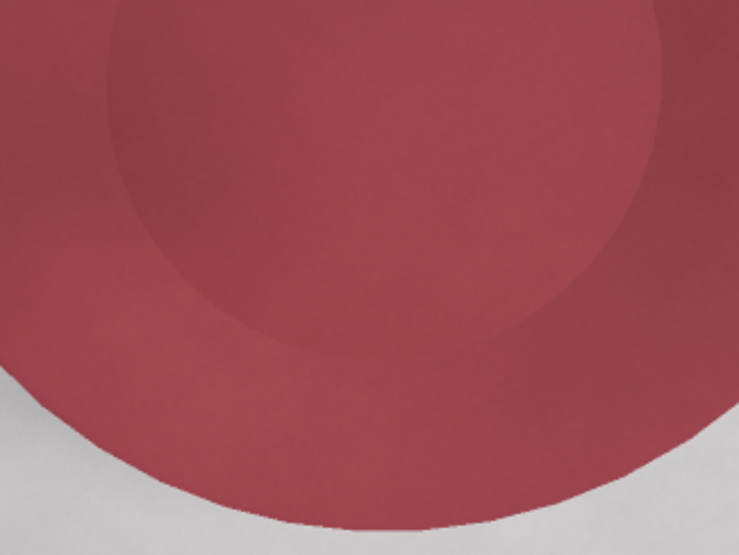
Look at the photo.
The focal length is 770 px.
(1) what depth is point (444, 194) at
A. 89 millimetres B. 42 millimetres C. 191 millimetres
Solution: C
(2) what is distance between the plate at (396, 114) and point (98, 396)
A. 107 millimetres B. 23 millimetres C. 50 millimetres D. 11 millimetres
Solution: A
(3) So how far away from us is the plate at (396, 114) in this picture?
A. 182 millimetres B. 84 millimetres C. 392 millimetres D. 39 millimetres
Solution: A
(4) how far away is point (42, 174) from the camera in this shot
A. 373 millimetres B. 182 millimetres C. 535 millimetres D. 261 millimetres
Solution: B
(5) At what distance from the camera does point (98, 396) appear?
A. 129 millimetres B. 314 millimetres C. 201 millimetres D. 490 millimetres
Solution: C
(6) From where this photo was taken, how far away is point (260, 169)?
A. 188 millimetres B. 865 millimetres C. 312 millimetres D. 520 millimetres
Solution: A
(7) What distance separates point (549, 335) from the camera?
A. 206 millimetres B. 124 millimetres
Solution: A
